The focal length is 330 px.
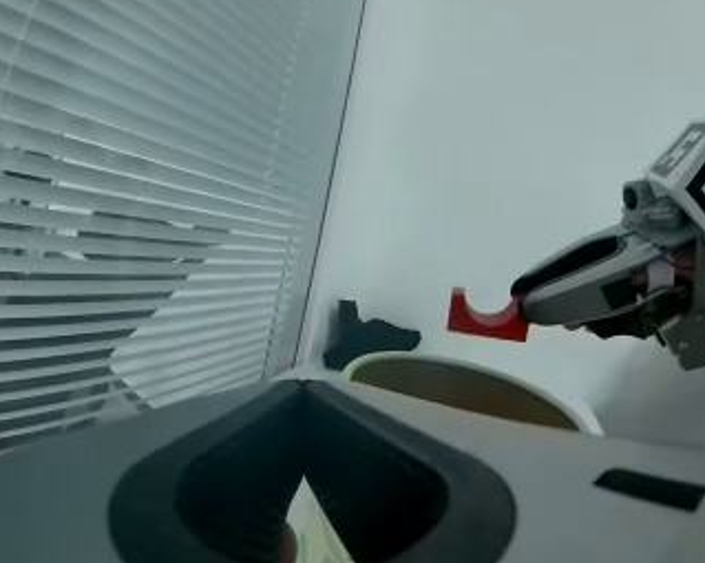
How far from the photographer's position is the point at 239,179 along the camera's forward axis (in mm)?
460

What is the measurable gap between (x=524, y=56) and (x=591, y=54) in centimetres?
18.1

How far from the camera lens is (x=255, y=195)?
49.9 centimetres

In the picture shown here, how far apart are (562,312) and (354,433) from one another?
0.632 ft

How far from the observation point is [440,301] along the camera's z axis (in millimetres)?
895

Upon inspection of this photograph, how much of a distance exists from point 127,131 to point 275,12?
12.76 inches

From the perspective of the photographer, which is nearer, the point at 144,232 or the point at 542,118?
the point at 144,232

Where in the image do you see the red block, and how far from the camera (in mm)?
(493, 327), 248 mm

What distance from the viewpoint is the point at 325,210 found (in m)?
0.674

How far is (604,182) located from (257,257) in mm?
824

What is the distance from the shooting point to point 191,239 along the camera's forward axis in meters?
0.412

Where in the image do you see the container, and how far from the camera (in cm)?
(474, 389), 30.5 cm

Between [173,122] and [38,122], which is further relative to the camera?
[173,122]

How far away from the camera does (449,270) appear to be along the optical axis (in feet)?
2.877

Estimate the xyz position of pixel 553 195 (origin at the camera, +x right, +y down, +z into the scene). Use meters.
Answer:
(0.507, -0.196, 0.760)

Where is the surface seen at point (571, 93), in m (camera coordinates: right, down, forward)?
(0.578, -0.450, 0.697)

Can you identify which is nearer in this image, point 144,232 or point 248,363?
point 144,232

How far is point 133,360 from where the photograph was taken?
37.0 centimetres

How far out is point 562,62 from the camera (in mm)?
688
